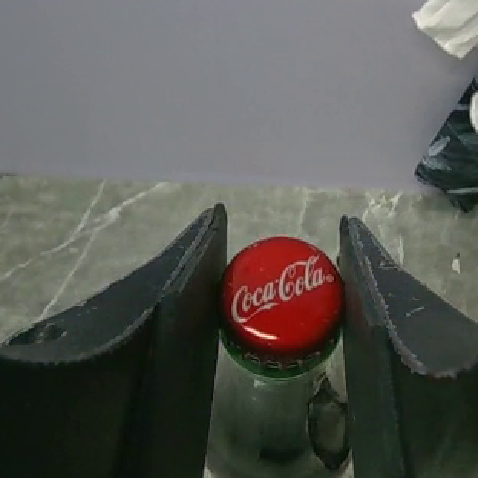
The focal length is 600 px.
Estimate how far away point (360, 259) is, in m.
0.110
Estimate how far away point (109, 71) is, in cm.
56.3
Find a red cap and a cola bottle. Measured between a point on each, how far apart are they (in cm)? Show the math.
Red cap: pixel (284, 288), depth ≈ 12.1 cm
Cola bottle: pixel (276, 449), depth ≈ 16.0 cm
Difference across the image ≈ 5.2 cm
Depth difference = 16.0 - 12.1 = 3.9 cm
Distance = √(difference across the image² + depth difference²) = √(5.2² + 3.9²) = 6.5 cm
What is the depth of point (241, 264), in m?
0.124
